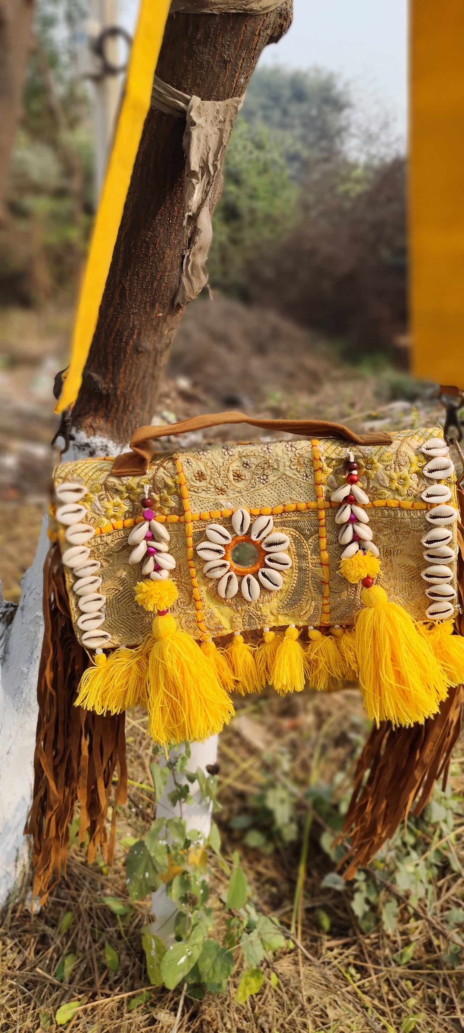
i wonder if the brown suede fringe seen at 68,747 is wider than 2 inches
Yes.
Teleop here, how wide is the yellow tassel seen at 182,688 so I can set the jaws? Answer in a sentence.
I'd say 2.0 inches.
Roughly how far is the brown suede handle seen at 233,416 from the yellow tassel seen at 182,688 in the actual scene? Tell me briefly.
Just about 7.7 inches.
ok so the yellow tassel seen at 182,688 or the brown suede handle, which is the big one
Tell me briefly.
Looks like the brown suede handle.
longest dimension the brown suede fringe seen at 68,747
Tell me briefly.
Roughly 10.4 inches at its longest.
